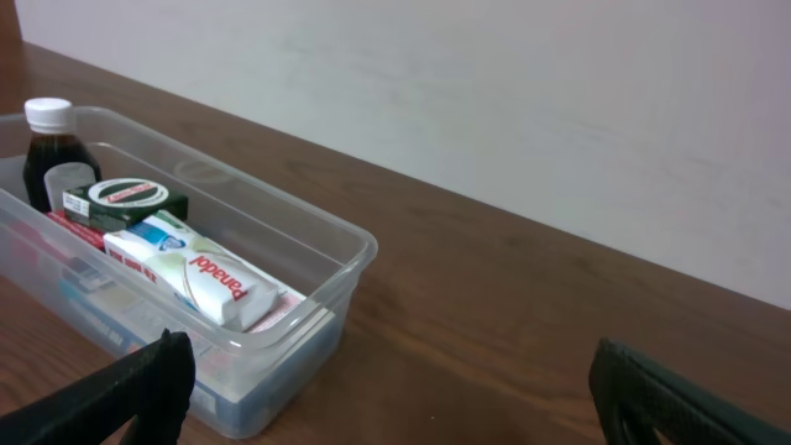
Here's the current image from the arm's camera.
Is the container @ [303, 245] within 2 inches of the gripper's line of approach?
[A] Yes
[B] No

B

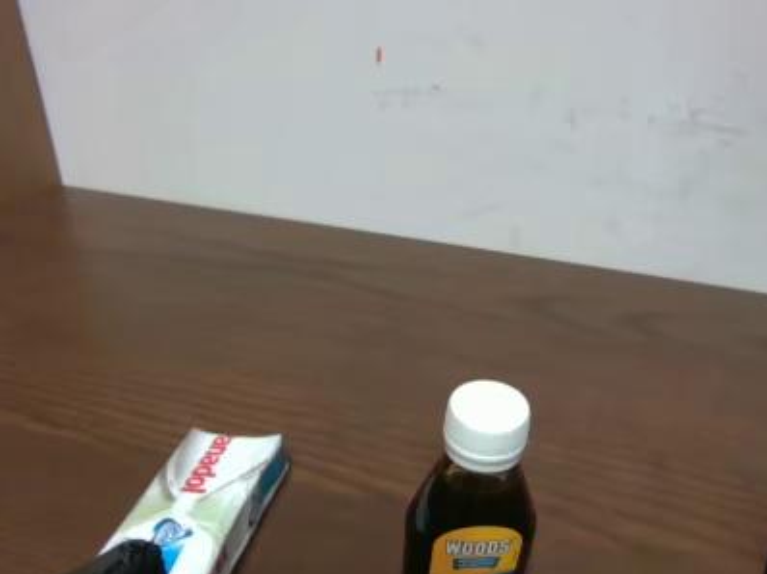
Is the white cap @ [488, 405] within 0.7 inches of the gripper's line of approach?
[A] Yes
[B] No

B

